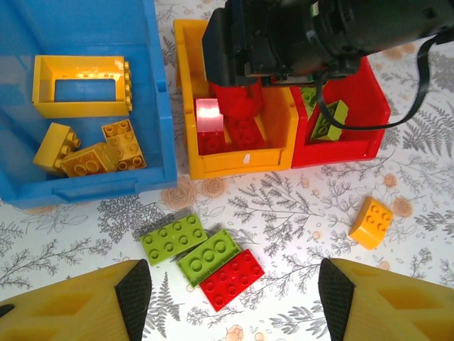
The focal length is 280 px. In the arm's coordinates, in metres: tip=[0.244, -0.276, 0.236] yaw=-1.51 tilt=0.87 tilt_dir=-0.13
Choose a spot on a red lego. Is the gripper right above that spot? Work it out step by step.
Red lego: pixel (242, 271)
Spot straight below the gripper: (189, 281)
Gap right in the picture ~ 0.054 m
Gap up in the picture ~ 0.010 m
Picture right, in the arm's axes = (cos(yaw), sin(yaw)) = (cos(-1.51), sin(-1.51)) = (0.061, -0.998)
Picture up, in the arm's axes = (-sin(yaw), cos(yaw)) = (0.998, 0.061)
Move = gap right * picture right + gap up * picture up = 0.054 * (0.061, -0.998) + 0.010 * (0.998, 0.061) = (0.013, -0.053) m
Target = tip + move = (0.244, -0.276) + (0.013, -0.053) = (0.257, -0.329) m
Distance to move = sqrt(0.013**2 + (-0.053)**2) = 0.055 m
Lined up (within 0.02 m)? 0.055 >= 0.02, so no
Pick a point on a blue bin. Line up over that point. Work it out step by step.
Blue bin: pixel (72, 28)
Spot straight below the gripper: (189, 281)
Gap right in the picture ~ -0.160 m
Gap up in the picture ~ 0.289 m
Picture right, in the arm's axes = (cos(yaw), sin(yaw)) = (cos(-1.51), sin(-1.51)) = (0.061, -0.998)
Picture up, in the arm's axes = (-sin(yaw), cos(yaw)) = (0.998, 0.061)
Move = gap right * picture right + gap up * picture up = -0.160 * (0.061, -0.998) + 0.289 * (0.998, 0.061) = (0.279, 0.177) m
Target = tip + move = (0.244, -0.276) + (0.279, 0.177) = (0.523, -0.099) m
Distance to move = sqrt(0.279**2 + 0.177**2) = 0.330 m
Lined up already (within 0.02 m)? 0.330 >= 0.02, so no
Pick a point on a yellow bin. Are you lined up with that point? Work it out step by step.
Yellow bin: pixel (277, 120)
Spot straight below the gripper: (189, 281)
Gap right in the picture ~ 0.092 m
Gap up in the picture ~ 0.177 m
Picture right, in the arm's axes = (cos(yaw), sin(yaw)) = (cos(-1.51), sin(-1.51)) = (0.061, -0.998)
Picture up, in the arm's axes = (-sin(yaw), cos(yaw)) = (0.998, 0.061)
Move = gap right * picture right + gap up * picture up = 0.092 * (0.061, -0.998) + 0.177 * (0.998, 0.061) = (0.182, -0.081) m
Target = tip + move = (0.244, -0.276) + (0.182, -0.081) = (0.426, -0.357) m
Distance to move = sqrt(0.182**2 + (-0.081)**2) = 0.199 m
Lined up (within 0.02 m)? 0.199 >= 0.02, so no
